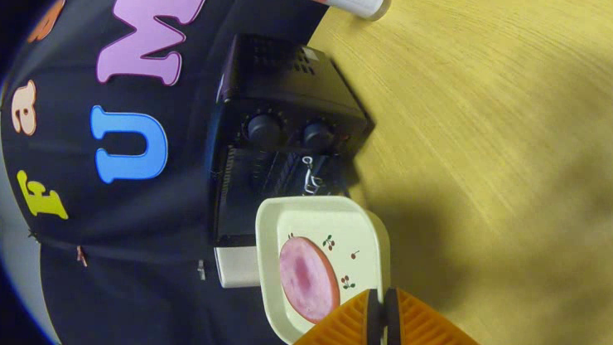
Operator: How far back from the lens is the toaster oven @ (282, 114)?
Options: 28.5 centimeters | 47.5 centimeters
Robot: 28.5 centimeters
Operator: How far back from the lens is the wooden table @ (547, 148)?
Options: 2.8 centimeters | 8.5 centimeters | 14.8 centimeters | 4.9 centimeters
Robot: 14.8 centimeters
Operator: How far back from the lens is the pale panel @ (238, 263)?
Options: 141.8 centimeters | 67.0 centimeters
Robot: 67.0 centimeters
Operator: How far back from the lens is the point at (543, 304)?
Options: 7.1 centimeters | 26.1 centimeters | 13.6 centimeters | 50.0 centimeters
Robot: 13.6 centimeters
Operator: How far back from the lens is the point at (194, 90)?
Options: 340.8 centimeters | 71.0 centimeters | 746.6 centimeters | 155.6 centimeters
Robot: 71.0 centimeters
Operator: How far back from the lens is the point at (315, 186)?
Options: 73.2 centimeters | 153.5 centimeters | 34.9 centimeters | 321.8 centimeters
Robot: 34.9 centimeters
